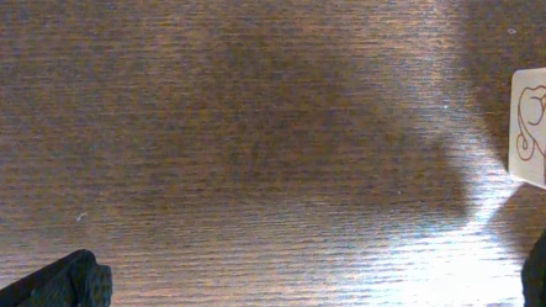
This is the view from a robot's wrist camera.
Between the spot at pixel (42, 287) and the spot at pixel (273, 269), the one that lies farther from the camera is the spot at pixel (273, 269).
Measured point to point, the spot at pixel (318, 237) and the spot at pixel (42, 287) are 68 millimeters apart.
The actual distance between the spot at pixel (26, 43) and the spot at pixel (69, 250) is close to 59 millimeters.
